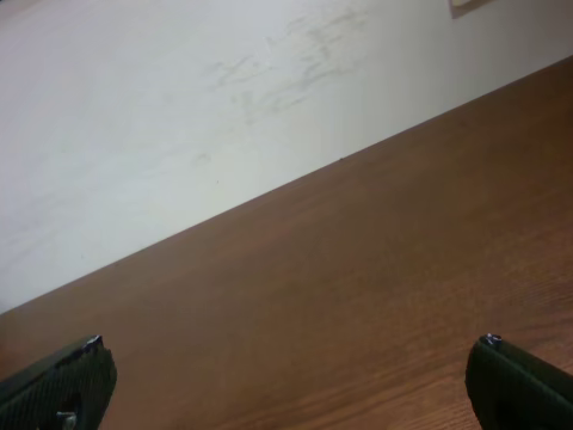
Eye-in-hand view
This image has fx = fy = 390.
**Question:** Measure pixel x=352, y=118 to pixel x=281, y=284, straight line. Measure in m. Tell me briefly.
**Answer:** Pixel x=352, y=118 and pixel x=281, y=284 sit about 0.311 metres from each other.

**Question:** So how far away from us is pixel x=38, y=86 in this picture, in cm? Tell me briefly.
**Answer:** Along the camera's viewing axis, pixel x=38, y=86 is 53.1 centimetres out.

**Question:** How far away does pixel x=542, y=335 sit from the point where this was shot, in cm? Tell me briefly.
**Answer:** The distance from the camera to pixel x=542, y=335 is 25.4 centimetres.

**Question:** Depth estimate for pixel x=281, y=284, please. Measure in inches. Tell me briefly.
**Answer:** The camera is separated from pixel x=281, y=284 by 16.4 inches.

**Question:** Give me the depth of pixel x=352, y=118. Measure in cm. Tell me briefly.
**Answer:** The distance between the lens and pixel x=352, y=118 is 60.2 centimetres.

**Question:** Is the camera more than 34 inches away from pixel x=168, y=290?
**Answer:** no

